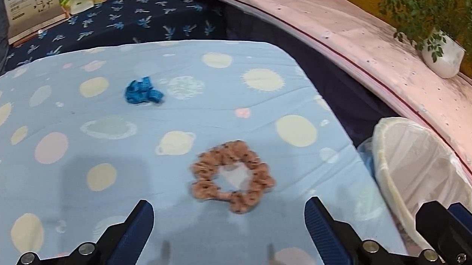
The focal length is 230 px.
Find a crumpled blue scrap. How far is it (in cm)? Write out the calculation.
Location: (143, 92)
Opposite edges: (143, 77), (144, 103)
Size in pixels = sqrt((144 - 143)**2 + (103 - 77)**2) = 26 px
Actual size ~ 3.2 cm
Distance = focal length * actual size / size in pixels = 230 * 3.2 / 26 = 28.3 cm
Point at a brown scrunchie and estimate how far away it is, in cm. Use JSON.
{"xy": [232, 176], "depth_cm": 22.7}
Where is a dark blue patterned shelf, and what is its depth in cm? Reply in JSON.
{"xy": [136, 18], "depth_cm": 55.5}
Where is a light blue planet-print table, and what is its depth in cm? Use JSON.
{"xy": [76, 194], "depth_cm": 18.9}
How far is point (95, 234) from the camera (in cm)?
16.9
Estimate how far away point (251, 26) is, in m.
0.705
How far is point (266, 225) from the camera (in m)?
0.197
